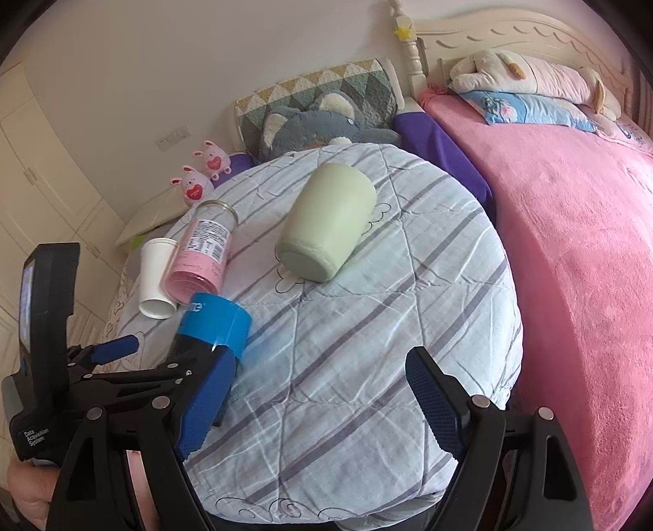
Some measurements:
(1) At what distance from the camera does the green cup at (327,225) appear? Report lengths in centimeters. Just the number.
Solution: 22.2
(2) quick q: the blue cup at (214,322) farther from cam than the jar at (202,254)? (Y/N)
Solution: N
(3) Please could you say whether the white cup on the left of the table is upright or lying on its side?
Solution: The white cup is standing upright.
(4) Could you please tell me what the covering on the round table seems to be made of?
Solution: It seems to be made of quilted fabric.
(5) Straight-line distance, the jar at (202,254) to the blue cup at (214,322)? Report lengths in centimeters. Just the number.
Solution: 10.0
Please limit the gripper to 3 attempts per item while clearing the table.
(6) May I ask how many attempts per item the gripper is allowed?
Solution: 3 attempts
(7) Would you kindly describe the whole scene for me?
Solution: A black gripper with blue pads reaches over a round table in a bedroom, where several cup-like or cylindrical containers sit on a striped cover. A bed with pink bedding and a cream headboard is on the right, and pale cabinets stand on the left. Plush toys and cushions are arranged in the background.
